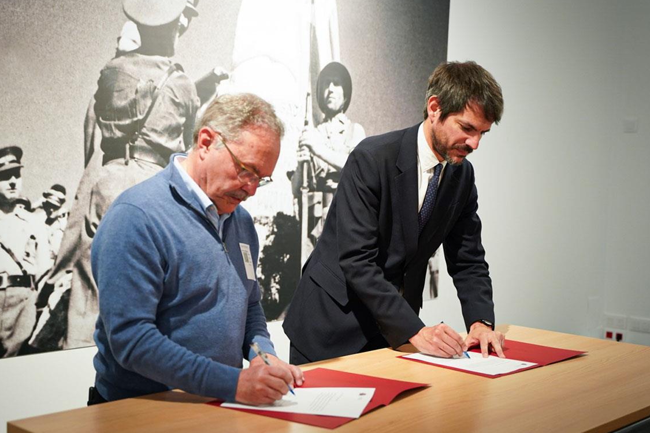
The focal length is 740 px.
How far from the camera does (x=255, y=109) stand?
1.79 metres

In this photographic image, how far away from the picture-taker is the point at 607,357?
2427 millimetres

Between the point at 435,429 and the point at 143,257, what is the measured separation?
0.74 m

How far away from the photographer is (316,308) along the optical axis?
2463mm

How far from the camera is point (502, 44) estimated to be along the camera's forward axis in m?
5.36

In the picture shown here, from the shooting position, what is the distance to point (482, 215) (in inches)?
210

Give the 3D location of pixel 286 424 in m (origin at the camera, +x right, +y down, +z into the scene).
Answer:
(-0.08, 0.43, 1.54)

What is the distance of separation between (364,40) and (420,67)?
51cm

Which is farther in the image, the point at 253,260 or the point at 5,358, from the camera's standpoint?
the point at 5,358

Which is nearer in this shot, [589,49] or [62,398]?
[62,398]

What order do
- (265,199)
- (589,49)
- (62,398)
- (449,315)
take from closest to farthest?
(62,398), (265,199), (449,315), (589,49)

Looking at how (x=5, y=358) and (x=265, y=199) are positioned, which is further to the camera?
(x=265, y=199)

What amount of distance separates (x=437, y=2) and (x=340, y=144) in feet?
4.15

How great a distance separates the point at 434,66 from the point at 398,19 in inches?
17.4

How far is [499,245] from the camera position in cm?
552

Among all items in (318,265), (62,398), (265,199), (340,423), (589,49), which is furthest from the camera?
(589,49)

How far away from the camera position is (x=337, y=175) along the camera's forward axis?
4048 mm

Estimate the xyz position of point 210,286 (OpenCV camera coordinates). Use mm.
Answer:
(-277, 170, 1785)

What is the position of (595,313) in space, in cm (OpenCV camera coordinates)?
(242, 87, 665)

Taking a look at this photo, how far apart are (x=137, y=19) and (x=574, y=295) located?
187 inches

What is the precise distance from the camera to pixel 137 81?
9.96ft

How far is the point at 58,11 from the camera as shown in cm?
278

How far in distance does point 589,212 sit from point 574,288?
69 centimetres
